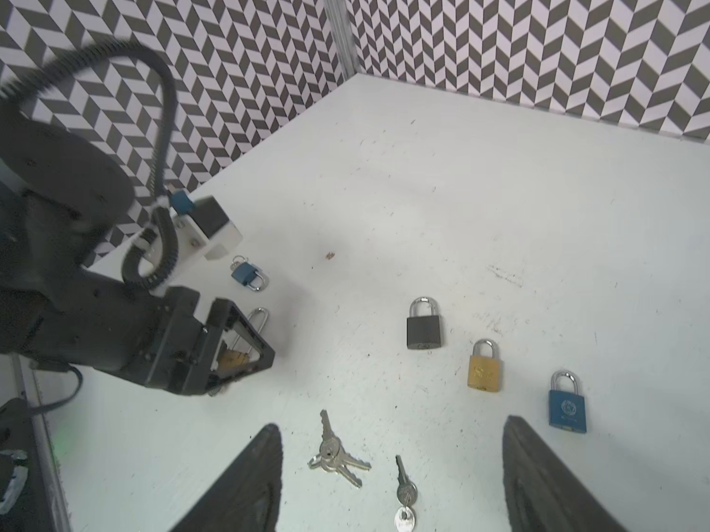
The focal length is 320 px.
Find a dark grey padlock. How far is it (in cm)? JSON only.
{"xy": [423, 326], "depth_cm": 30.7}
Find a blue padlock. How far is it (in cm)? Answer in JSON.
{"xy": [566, 404], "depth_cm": 24.4}
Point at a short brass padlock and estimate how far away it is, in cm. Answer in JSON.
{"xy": [484, 378], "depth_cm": 26.8}
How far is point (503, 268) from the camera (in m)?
0.338
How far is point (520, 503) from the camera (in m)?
0.081
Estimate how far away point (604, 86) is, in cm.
44.1
